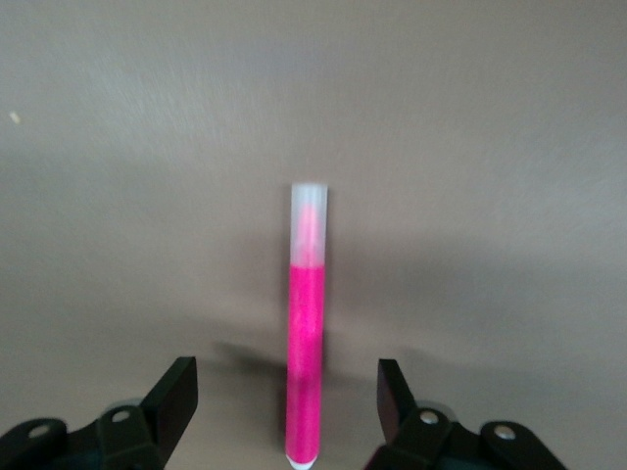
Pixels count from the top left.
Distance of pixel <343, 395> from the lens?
7.2 inches
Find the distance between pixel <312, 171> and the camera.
6.7 inches
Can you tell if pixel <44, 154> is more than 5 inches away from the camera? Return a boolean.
True
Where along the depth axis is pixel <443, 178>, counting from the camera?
6.8 inches
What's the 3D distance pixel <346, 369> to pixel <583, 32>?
7.3 inches
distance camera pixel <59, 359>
7.1 inches
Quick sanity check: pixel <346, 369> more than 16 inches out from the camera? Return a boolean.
False
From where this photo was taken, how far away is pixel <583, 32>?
6.5 inches
